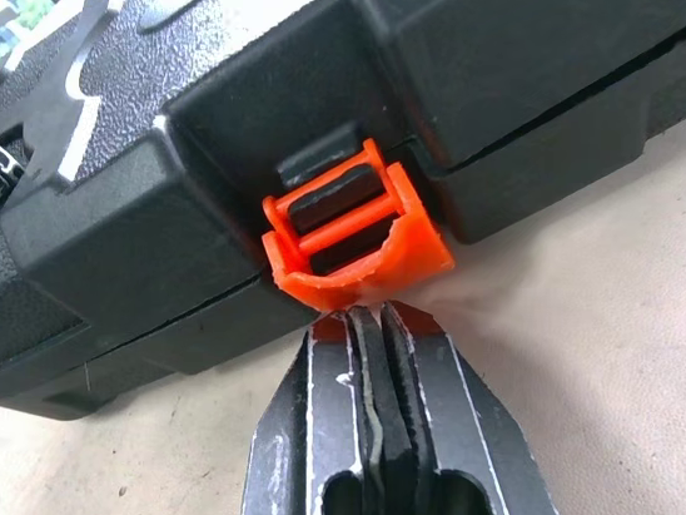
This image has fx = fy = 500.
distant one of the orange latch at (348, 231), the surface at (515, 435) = orange latch at (348, 231)
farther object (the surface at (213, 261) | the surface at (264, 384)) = surface at (264, 384)
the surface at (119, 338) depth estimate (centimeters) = 10.5
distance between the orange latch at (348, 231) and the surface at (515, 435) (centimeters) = 4.4
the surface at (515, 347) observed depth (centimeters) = 9.7
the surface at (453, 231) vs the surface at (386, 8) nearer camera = surface at (386, 8)
